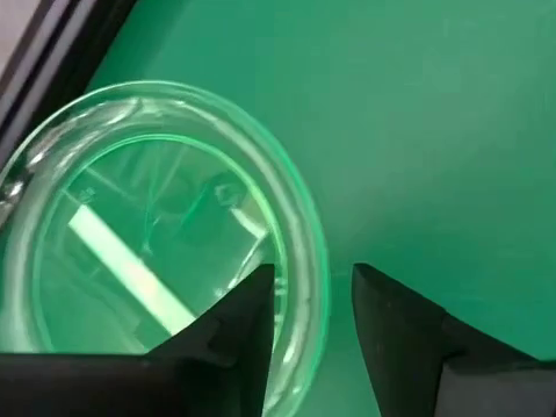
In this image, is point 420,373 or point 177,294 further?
point 177,294

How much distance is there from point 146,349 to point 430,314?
11.9 cm

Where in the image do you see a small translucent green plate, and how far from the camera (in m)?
(135,232), 0.154 m

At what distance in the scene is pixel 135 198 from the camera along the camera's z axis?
15.4cm

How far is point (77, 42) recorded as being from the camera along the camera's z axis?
15.8 centimetres

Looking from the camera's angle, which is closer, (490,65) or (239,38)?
(490,65)

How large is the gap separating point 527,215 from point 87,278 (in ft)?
0.55

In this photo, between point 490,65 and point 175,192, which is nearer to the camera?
point 490,65

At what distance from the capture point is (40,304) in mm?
163

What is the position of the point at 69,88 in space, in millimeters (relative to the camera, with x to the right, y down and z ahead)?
(-92, -53, 164)

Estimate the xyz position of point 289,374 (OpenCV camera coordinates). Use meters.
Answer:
(0.004, 0.060, 0.134)

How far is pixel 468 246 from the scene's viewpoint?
0.403ft

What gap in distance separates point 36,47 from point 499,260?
0.20 m

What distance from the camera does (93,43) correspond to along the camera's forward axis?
0.16 metres

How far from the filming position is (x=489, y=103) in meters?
0.12

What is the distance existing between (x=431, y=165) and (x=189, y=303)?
10.3 centimetres

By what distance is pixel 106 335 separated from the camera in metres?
0.15

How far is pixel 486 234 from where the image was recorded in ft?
0.40
